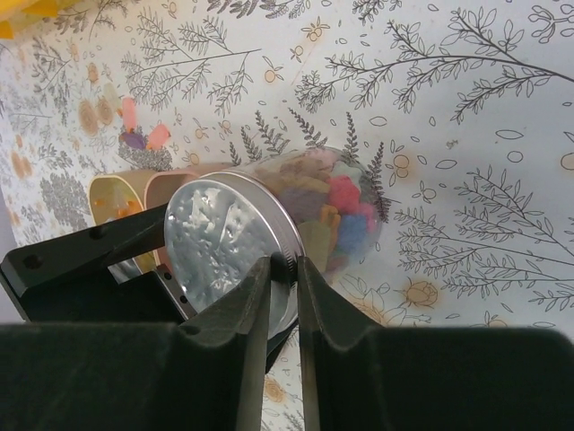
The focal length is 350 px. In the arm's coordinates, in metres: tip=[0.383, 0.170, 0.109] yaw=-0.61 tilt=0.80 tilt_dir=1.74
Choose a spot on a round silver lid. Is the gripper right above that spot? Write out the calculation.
Round silver lid: pixel (226, 222)
Spot straight below the gripper: (325, 239)
Error right in the picture ≈ -0.028 m
Error up in the picture ≈ 0.014 m
Picture right, in the arm's axes = (cos(yaw), sin(yaw)) = (cos(-0.61), sin(-0.61)) = (0.820, -0.573)
Picture up, in the arm's axes = (-sin(yaw), cos(yaw)) = (0.573, 0.820)
Move = error right × picture right + error up × picture up = -0.028 × (0.820, -0.573) + 0.014 × (0.573, 0.820) = (-0.015, 0.028) m
Goal = tip + move = (0.383, 0.170) + (-0.015, 0.028) = (0.368, 0.198) m
Length of the move = √((-0.015)² + 0.028²) = 0.032 m
Lined up (within 0.02 m)? 0.032 ≥ 0.02, so no
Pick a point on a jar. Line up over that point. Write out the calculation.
Jar: pixel (290, 206)
Spot straight below the gripper: (325, 239)
Error right in the picture ≈ -0.006 m
Error up in the picture ≈ 0.021 m
Picture right, in the arm's axes = (cos(yaw), sin(yaw)) = (cos(-0.61), sin(-0.61)) = (0.820, -0.573)
Picture up, in the arm's axes = (-sin(yaw), cos(yaw)) = (0.573, 0.820)
Move = error right × picture right + error up × picture up = -0.006 × (0.820, -0.573) + 0.021 × (0.573, 0.820) = (0.007, 0.021) m
Goal = tip + move = (0.383, 0.170) + (0.007, 0.021) = (0.390, 0.191) m
Length of the move = √(0.007² + 0.021²) = 0.022 m
Lined up already (within 0.02 m)? 0.022 ≥ 0.02, so no
